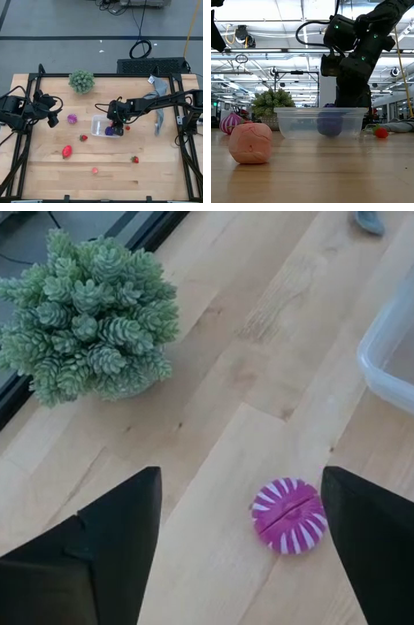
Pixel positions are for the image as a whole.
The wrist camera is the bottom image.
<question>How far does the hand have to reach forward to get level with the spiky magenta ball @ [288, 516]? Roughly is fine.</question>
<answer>0.13 m</answer>
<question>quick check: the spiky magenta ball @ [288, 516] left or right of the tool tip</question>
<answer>right</answer>
